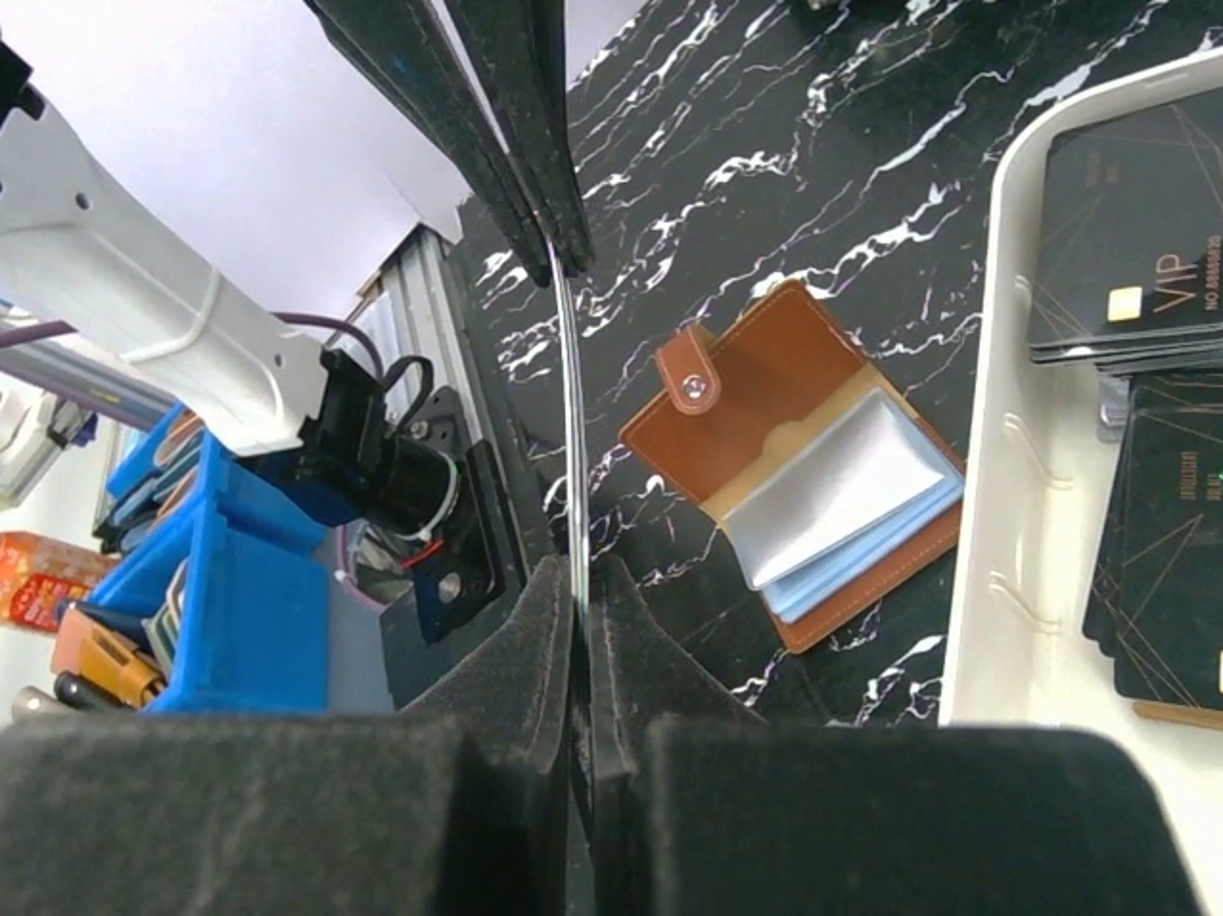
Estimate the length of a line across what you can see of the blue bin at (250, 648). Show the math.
Real size ≈ 16.5 cm
Edges: (110, 573), (326, 573)
Apparent size = 326 − 110 = 216 px
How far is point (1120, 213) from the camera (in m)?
0.26
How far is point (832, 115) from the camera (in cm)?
47.7
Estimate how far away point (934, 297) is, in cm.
38.3
